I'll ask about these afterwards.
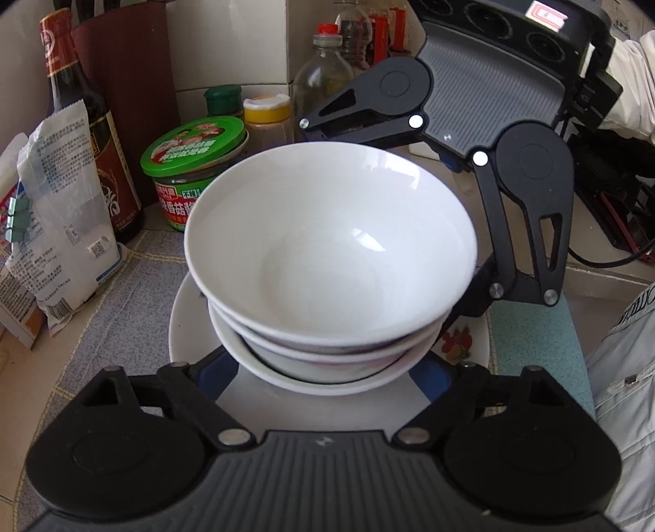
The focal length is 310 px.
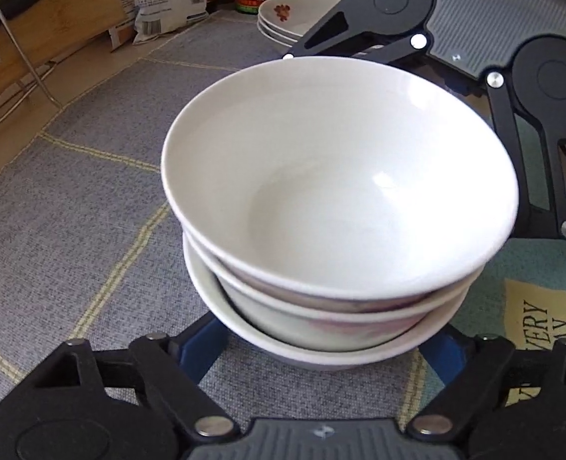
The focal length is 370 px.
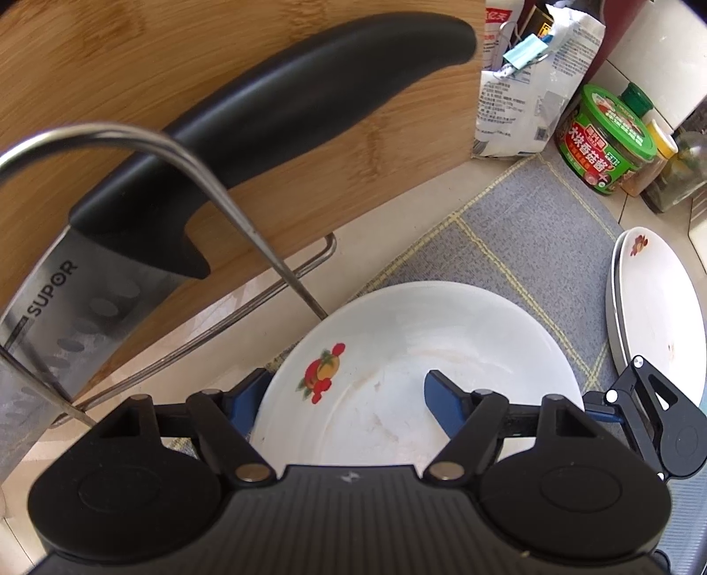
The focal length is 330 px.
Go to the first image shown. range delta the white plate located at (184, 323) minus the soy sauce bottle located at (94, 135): -24 millimeters
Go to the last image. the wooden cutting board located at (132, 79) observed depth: 52 millimeters
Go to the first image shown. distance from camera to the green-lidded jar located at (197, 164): 213 millimeters
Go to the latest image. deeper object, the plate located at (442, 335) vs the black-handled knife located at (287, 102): the plate
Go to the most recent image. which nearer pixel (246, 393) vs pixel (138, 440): pixel (138, 440)
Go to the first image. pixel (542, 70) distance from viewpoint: 86 millimeters
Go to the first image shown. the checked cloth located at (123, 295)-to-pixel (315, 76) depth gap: 42 millimeters
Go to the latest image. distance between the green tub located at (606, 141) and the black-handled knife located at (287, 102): 308 millimeters
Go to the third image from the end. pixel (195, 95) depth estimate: 296 millimeters
